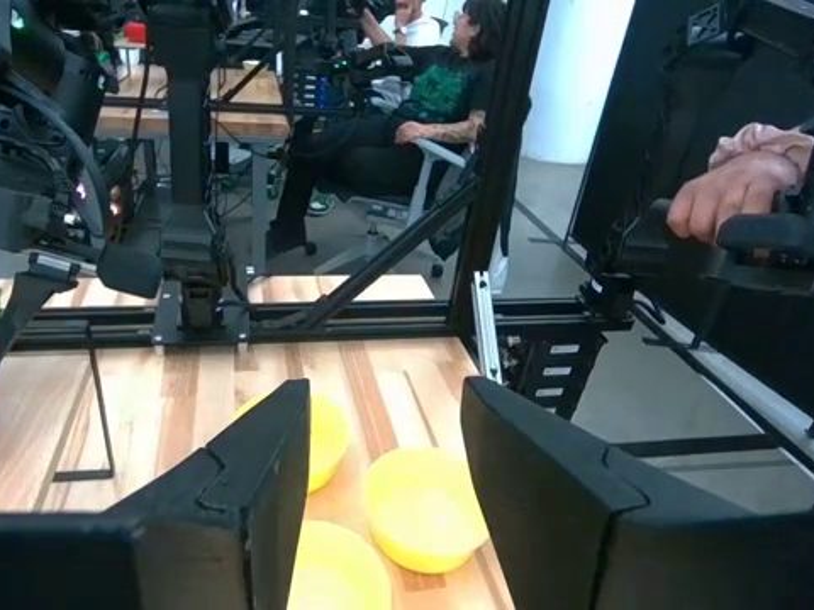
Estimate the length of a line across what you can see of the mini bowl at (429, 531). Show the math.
True size ≈ 11.5 cm
Opposite edges: (403, 449), (442, 572)
Size in the image = sqrt((442 - 403)^2 + (572 - 449)^2) = 129 px
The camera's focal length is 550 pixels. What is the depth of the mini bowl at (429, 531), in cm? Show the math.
Depth = focal length * true size / size in the image = 550 * 11.5 / 129 = 49.0 cm
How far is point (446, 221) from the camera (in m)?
0.695
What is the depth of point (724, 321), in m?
2.302
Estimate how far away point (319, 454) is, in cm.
55.7
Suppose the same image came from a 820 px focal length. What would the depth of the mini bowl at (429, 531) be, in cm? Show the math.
Depth = focal length * true size / size in the image = 820 * 11.5 / 129 = 73.1 cm
